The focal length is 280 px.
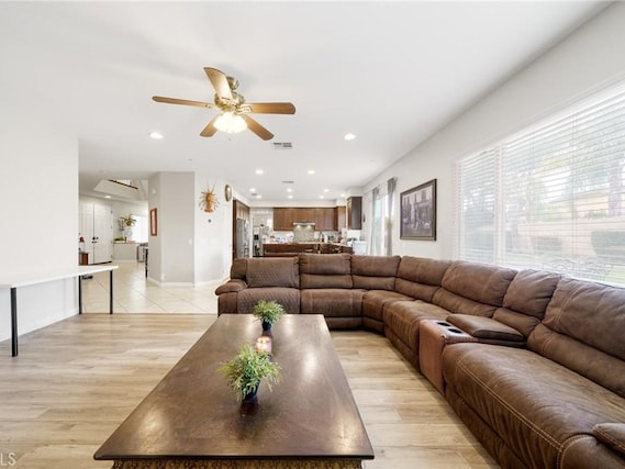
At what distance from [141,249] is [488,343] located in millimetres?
13150

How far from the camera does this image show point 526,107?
106 inches

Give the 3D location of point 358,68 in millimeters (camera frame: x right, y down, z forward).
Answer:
(404, -1484, 2567)

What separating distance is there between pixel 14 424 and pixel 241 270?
261 centimetres

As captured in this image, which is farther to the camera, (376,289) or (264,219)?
(264,219)

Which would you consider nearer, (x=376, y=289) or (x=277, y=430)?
(x=277, y=430)

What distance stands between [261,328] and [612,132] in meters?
2.88

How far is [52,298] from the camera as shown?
148 inches

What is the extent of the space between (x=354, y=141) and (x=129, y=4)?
335 centimetres

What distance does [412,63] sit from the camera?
2.52 m

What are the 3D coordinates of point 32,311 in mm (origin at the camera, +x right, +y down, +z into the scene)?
(-3598, 986, 3447)

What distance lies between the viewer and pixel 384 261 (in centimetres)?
429

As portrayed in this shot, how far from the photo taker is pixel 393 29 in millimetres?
2090

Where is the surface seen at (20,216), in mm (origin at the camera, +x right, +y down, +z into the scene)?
(-3529, -212, 3234)

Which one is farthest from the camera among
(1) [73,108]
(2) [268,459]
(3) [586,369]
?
(1) [73,108]

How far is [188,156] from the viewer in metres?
5.26

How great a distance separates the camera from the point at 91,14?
1846 millimetres

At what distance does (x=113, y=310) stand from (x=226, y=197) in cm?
418

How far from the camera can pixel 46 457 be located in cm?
148

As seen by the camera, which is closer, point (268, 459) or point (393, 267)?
point (268, 459)

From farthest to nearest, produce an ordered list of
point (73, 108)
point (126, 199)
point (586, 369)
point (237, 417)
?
point (126, 199)
point (73, 108)
point (586, 369)
point (237, 417)

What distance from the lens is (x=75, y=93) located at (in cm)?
287

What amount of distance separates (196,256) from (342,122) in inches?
181
